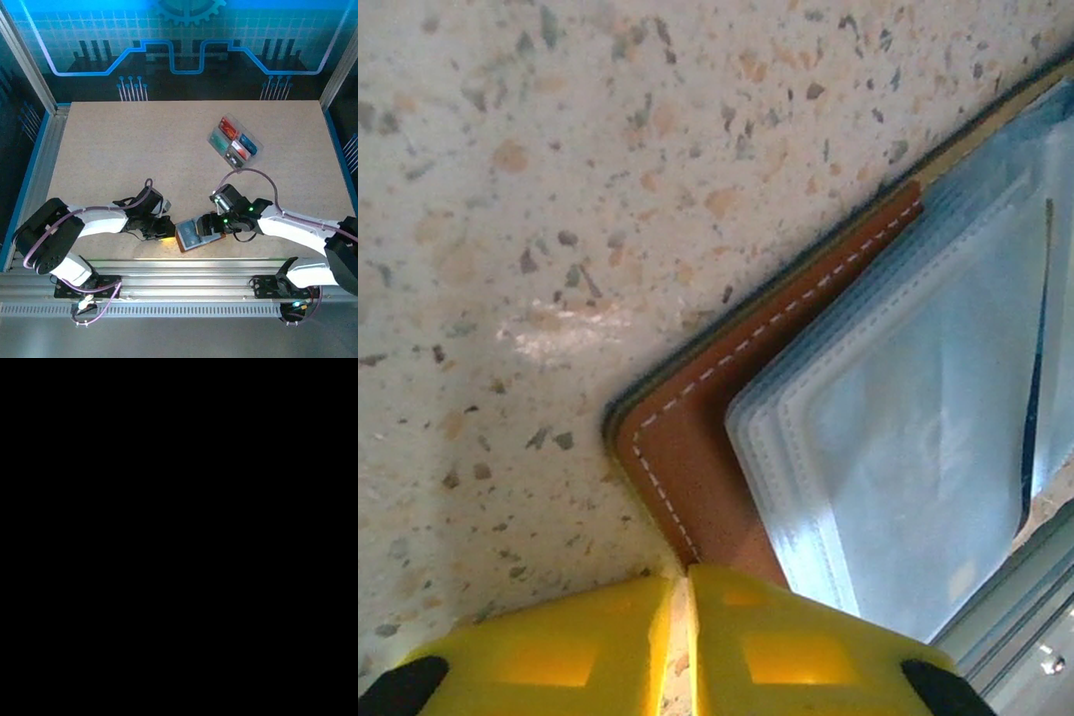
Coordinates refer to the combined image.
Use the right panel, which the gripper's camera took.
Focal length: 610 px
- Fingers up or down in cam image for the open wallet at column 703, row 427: up
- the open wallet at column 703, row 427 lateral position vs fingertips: 0.004 m right
